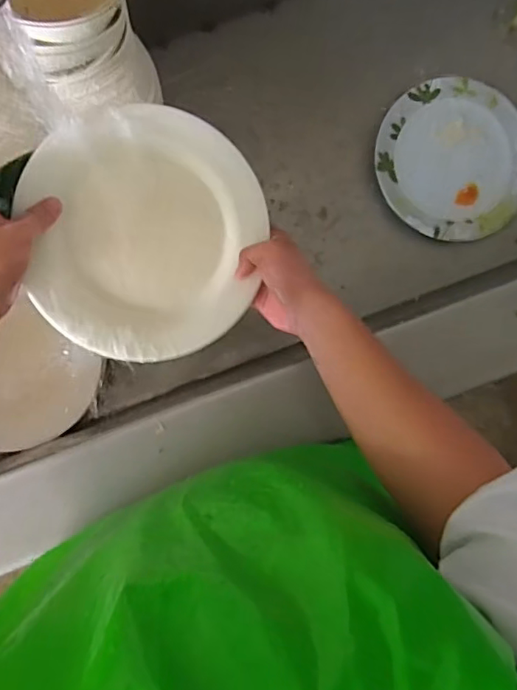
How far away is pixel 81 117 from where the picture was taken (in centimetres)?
49.0

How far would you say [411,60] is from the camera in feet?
2.597

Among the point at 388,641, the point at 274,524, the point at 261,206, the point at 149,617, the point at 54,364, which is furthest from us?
the point at 54,364

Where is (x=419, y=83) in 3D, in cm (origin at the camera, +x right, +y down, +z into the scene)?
(23.4, -38.1, 78.7)

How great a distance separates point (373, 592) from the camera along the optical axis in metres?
0.248

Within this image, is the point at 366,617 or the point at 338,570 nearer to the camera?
the point at 366,617

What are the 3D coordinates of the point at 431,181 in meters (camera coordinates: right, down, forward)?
(0.257, -0.242, 0.805)

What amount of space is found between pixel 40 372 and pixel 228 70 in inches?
20.06

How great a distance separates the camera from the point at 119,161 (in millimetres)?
510

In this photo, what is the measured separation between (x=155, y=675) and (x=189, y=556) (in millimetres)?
89

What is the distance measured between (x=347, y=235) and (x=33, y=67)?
495mm

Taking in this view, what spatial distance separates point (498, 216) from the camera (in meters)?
0.809

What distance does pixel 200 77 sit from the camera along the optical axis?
0.783m

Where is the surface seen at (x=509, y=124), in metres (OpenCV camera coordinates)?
(0.373, -0.328, 0.804)

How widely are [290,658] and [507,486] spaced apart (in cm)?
20.6

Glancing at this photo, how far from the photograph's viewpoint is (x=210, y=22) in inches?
30.68

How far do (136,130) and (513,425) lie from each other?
1227mm

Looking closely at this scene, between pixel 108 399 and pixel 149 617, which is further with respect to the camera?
pixel 108 399

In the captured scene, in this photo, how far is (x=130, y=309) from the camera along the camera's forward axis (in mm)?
539

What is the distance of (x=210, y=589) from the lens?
0.271 meters

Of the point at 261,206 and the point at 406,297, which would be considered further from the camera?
the point at 406,297

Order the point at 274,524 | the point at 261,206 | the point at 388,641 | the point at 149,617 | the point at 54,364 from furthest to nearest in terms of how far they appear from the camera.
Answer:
the point at 54,364
the point at 261,206
the point at 274,524
the point at 149,617
the point at 388,641

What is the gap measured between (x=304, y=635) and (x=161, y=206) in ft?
1.344
